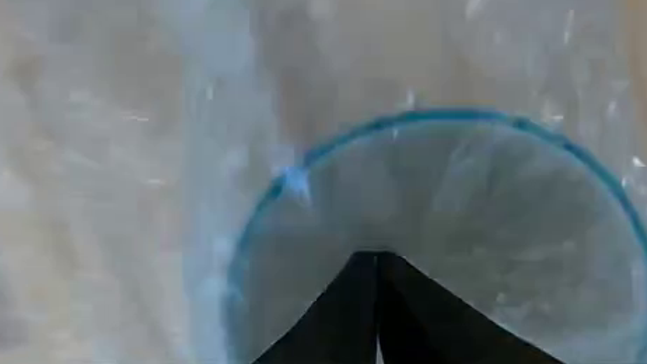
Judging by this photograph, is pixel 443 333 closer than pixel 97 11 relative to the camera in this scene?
Yes

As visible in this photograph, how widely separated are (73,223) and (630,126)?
0.770 feet

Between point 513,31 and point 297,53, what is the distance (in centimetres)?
8.2

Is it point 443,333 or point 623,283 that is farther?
point 623,283

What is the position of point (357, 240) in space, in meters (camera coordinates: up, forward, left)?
(-0.024, 0.188, -0.014)

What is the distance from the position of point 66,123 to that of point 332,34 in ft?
0.376

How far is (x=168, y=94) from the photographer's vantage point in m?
0.184

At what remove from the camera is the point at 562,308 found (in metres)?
0.187

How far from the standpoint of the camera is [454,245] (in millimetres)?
185

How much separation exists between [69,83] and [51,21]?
2.4 cm

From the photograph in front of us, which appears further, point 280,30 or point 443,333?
point 280,30

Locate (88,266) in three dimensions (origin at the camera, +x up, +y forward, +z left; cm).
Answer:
(-3.8, 20.3, 10.4)

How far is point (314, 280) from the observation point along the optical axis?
193 millimetres

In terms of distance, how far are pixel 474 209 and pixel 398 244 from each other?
34 millimetres

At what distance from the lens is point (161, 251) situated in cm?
19.9

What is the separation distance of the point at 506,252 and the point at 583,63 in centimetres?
7.9

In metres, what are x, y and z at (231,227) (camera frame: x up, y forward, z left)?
(-0.020, 0.194, 0.039)

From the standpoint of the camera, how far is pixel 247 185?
19.0 centimetres

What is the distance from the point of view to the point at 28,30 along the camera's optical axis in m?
0.181

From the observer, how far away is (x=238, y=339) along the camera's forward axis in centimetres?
20.6

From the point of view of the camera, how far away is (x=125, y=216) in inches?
7.75
